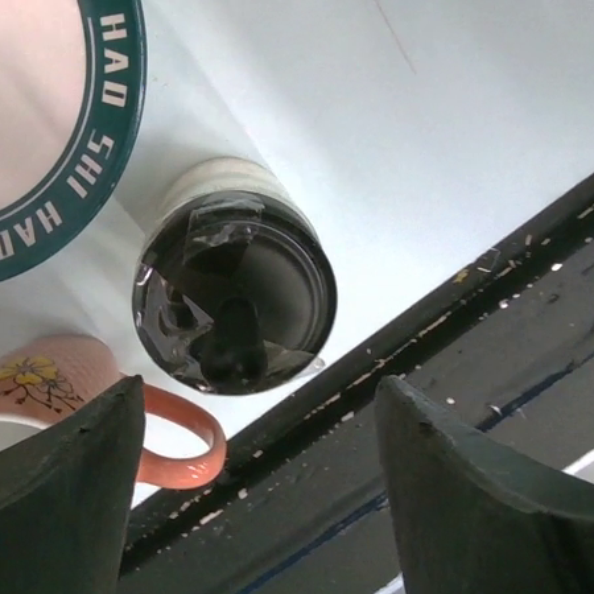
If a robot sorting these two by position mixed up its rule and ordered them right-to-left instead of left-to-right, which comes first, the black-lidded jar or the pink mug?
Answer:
The black-lidded jar
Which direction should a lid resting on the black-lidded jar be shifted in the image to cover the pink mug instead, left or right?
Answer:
Left
